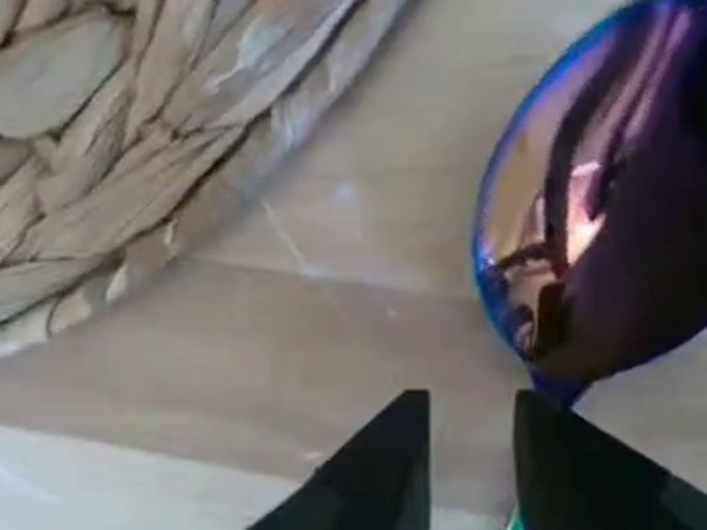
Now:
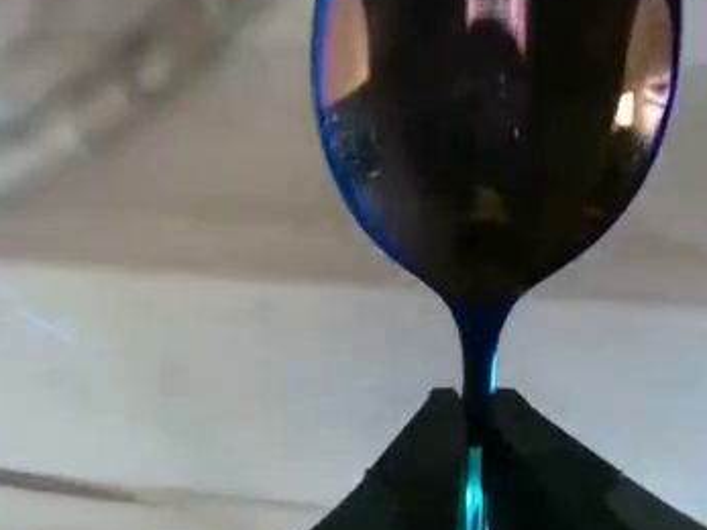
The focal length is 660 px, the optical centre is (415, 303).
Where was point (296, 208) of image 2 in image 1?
[244, 405]
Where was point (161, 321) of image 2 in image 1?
[121, 488]
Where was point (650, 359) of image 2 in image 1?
out of view
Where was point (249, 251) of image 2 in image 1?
[201, 437]
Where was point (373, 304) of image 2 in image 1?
hidden
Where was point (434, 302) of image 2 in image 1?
hidden
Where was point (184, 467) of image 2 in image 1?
out of view
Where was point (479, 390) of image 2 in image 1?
on the gripper
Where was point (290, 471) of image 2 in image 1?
out of view
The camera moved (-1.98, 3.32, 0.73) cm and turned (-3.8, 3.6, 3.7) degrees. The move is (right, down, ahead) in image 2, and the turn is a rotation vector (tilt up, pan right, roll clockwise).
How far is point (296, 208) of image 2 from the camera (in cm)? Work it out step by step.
Match in image 1: (244, 405)
Lens distortion: small
Without the rotation = (244, 405) rotated by (3.8, -3.6, -3.7) degrees = (206, 374)
Shift in y = 374 − 208 = 166 px
Pixels from centre = 374 − 303 = 71 px
Depth = (focal length × move down − pixels from centre × move ahead) / shift = (660 × 3.32 − 71 × 0.73) / 166 = (2191.2 − 51.83) / 166 = 2139.37 / 166 = 12.9 cm
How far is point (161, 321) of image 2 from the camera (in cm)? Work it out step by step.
Match in image 1: (121, 488)
Lens distortion: small
Without the rotation = (121, 488) rotated by (3.8, -3.6, -3.7) degrees = (87, 466)
Shift in y = 466 − 321 = 145 px
Pixels from centre = 466 − 303 = 163 px
Depth = (focal length × move down − pixels from centre × move ahead) / shift = (660 × 3.32 − 163 × 0.73) / 145 = (2191.2 − 118.99) / 145 = 2072.21 / 145 = 14.3 cm
